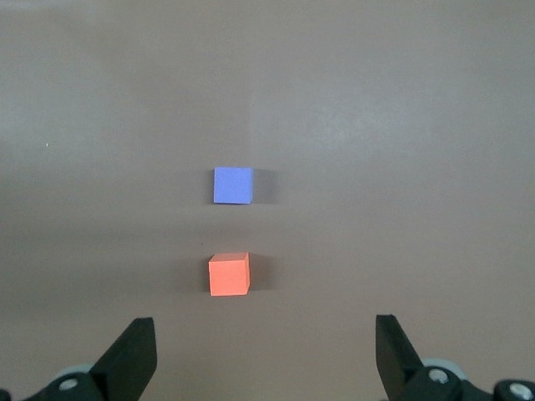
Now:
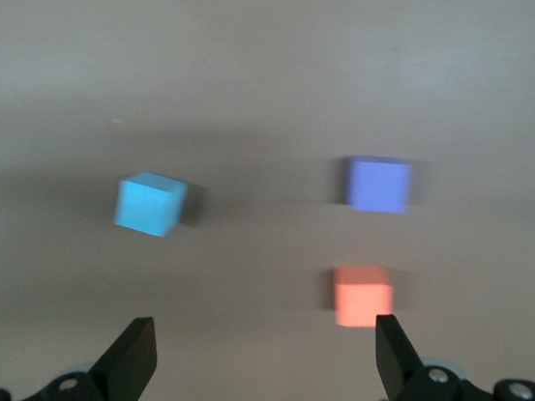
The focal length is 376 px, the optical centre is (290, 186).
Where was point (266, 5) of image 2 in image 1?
[155, 64]
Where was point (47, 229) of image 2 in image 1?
out of view
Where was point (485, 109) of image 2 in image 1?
[309, 133]
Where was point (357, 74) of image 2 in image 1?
[219, 110]
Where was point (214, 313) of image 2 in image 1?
[116, 298]
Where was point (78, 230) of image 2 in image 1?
[8, 230]
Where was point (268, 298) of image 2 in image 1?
[159, 282]
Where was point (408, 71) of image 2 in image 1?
[254, 107]
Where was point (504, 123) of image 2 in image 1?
[324, 142]
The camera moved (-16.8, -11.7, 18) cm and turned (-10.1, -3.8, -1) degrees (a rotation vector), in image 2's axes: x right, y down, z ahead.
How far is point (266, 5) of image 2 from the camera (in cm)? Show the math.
In image 1: (155, 64)
Lens distortion: small
With the camera's turn undone = (155, 64) rotated by (10.1, 3.8, 1) degrees = (176, -13)
Shift in x = 176 - 266 = -90 px
Pixels from centre = 176 - 290 = -114 px
Depth = (focal length * move right - pixels from centre * move ahead) / shift = (376 * (-16.8) - (-114) * 18) / (-90) = (-6316.8 - (-2052)) / (-90) = -4264.8 / (-90) = 47.4 cm
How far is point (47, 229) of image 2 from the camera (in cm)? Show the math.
In image 1: out of view, so can't triangulate
Estimated depth ~ 55.6 cm
